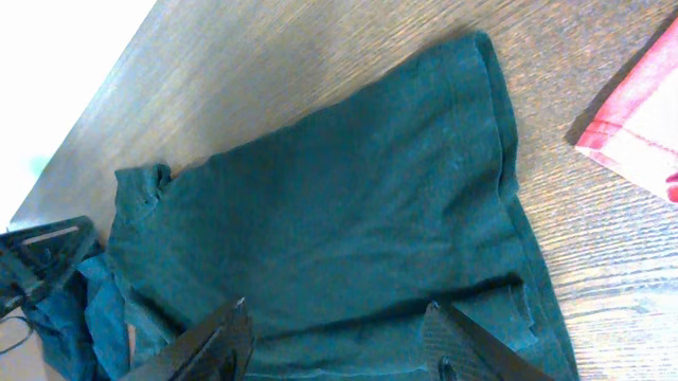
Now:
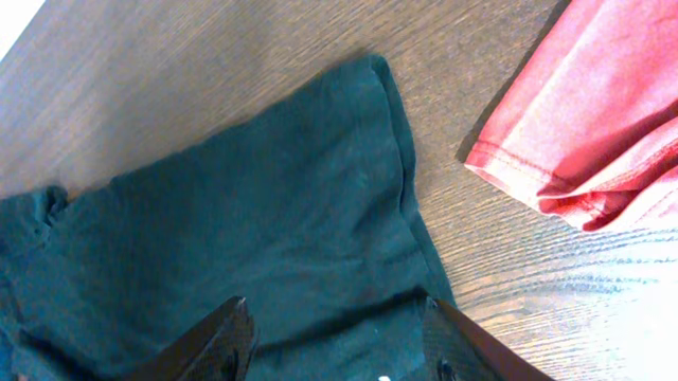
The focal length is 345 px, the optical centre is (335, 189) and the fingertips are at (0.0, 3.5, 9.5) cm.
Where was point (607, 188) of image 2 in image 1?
out of view
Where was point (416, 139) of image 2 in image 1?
[519, 119]
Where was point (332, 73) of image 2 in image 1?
[429, 52]
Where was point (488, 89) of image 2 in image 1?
[610, 63]
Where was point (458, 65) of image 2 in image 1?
[574, 38]
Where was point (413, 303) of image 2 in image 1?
[508, 289]
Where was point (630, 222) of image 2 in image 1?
out of view
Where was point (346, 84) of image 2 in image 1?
[445, 62]
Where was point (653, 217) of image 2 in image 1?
out of view
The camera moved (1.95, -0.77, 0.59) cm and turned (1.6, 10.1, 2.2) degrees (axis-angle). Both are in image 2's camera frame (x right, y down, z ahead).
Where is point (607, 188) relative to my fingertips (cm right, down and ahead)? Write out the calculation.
Match in image 1: out of view, so can't triangulate
Estimated depth ≈ 16.8 cm
Right of the camera ≈ 13.4 cm
Down from the camera ≈ 0.0 cm
Offset = (right, down, depth) - fingertips = (13.4, 0.0, 16.8) - (0.0, 3.5, 9.5) = (13.4, -3.5, 7.3) cm
Would the fingertips close on that exact spot? no
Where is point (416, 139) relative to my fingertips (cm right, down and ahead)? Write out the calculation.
Match in image 1: (519, 119)
Lens distortion: small
Corrected for the turn = (519, 119) rotated by (-1.6, -10.1, -2.2) degrees = (444, 128)
Shift in x = 444 - 416 = 28 px
Pixels from centre = 444 - 335 = 109 px
Depth = (focal length × move right - pixels from centre × move ahead) / shift = (345 × 1.95 - 109 × 0.59) / 28 = (672.75 - 64.31) / 28 = 608.44 / 28 = 21.7 cm
Right of the camera = (x - centre x) × depth / focal length = (416 - 335) × 21.7 / 345 = 5.1 cm
Down from the camera = (y - centre y) × depth / focal length = (139 - 189) × 21.7 / 345 = -3.1 cm
Offset = (right, down, depth) - fingertips = (5.1, -3.1, 21.7) - (0.0, 3.5, 9.5) = (5.1, -6.6, 12.2) cm
Would the fingertips close on that exact spot? no
